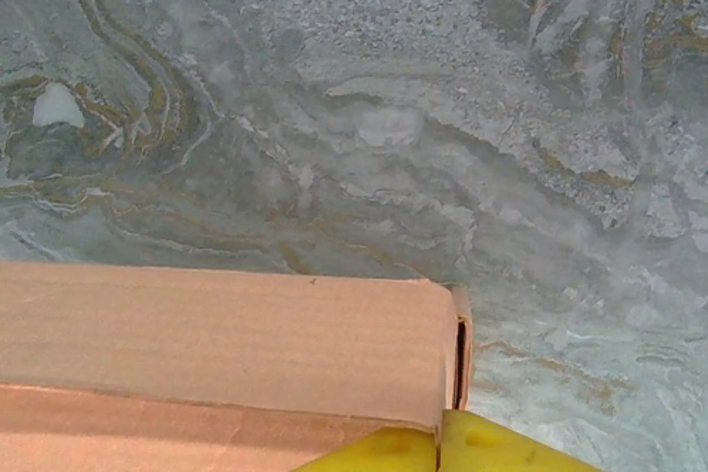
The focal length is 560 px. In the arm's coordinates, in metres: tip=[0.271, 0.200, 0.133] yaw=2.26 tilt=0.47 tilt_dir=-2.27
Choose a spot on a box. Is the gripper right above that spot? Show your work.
Box: pixel (149, 388)
Going straight down, the gripper lands at: (463, 332)
Error right in the image ≈ -0.051 m
Error up in the image ≈ 0.009 m (as if seen from straight overhead; perspective puts the point's pixel below the landing spot)
Image right, in the arm's axes = (cos(yaw), sin(yaw)) = (cos(2.26), sin(2.26)) = (-0.636, 0.772)
Image up, in the arm's axes = (-sin(yaw), cos(yaw)) = (-0.772, -0.636)
Move = error right · image right + error up · image up = -0.051 · (-0.636, 0.772) + 0.009 · (-0.772, -0.636) = (0.025, -0.045) m
New position = tip + move = (0.271, 0.200) + (0.025, -0.045) = (0.296, 0.155) m
Length of the move = √(0.025² + (-0.045)²) = 0.051 m
Lined up (within 0.02 m)? 0.051 ≥ 0.02, so no
